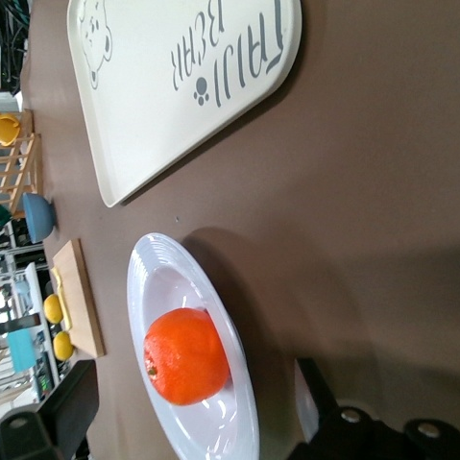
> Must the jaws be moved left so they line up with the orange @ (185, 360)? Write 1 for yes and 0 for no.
1
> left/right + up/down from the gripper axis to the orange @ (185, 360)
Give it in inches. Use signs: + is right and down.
[-0.5, 1.7]
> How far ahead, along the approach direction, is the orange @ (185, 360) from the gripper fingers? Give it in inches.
3.9
